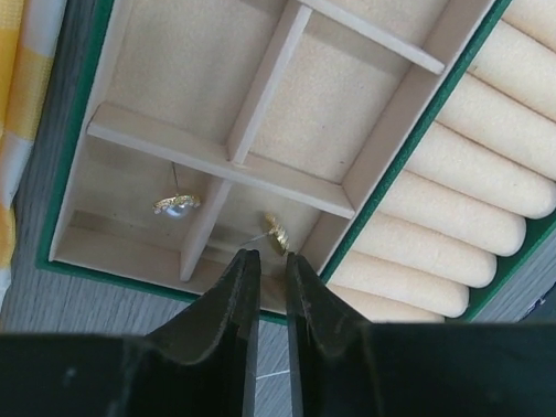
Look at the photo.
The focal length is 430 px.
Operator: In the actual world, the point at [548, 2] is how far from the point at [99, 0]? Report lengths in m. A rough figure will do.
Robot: 0.11m
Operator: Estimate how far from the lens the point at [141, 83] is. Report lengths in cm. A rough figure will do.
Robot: 12cm
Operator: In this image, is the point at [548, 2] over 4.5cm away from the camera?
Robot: yes
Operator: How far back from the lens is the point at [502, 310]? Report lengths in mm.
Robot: 203mm
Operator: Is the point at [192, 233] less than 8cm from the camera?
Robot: no
